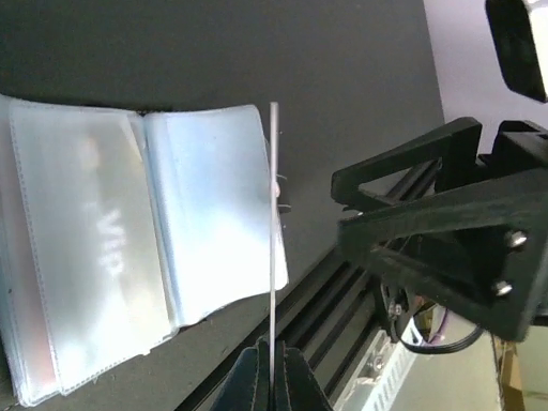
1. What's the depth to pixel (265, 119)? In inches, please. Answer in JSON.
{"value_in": 10.4}
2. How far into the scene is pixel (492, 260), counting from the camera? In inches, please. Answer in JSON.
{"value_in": 6.5}
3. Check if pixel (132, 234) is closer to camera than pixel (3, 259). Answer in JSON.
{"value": false}
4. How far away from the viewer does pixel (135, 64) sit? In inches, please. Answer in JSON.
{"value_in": 7.4}
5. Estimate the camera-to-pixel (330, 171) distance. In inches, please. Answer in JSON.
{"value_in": 12.7}
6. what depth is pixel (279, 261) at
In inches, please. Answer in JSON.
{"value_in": 10.1}
